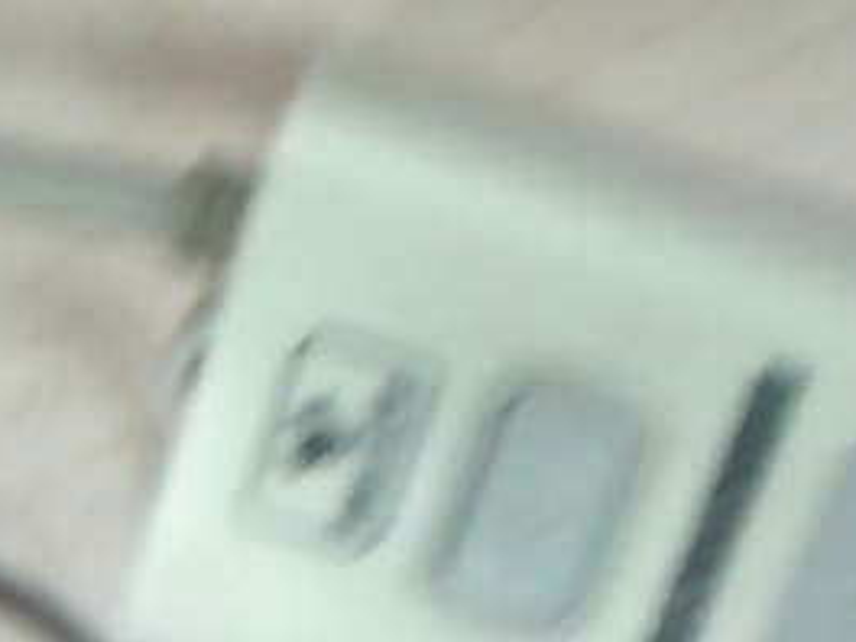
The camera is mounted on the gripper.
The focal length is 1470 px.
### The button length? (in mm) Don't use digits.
twenty-three millimetres

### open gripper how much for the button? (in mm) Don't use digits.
fourteen millimetres

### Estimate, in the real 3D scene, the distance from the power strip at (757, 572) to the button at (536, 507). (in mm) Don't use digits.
twenty millimetres

